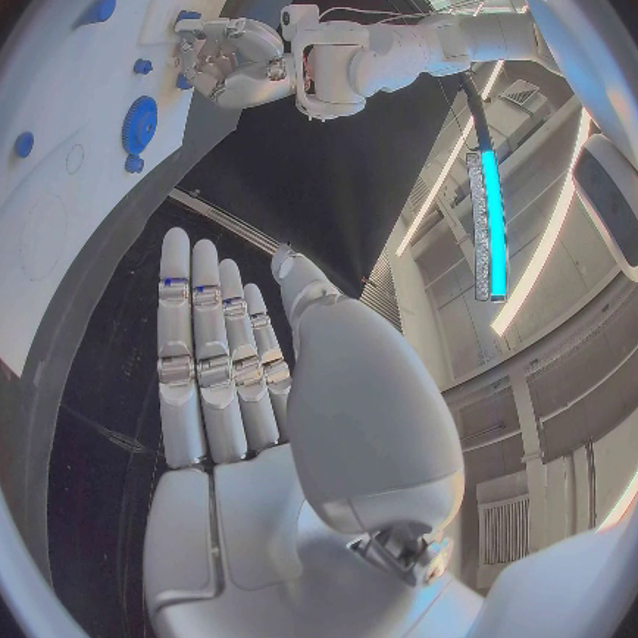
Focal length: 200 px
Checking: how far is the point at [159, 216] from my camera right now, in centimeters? 68.9 centimeters
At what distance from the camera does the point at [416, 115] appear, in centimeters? 94.0 centimeters
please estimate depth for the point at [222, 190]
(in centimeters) 89.7 centimeters
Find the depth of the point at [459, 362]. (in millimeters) 2149 millimeters
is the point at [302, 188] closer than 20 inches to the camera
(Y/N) N
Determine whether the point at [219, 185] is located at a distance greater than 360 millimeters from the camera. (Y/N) Y
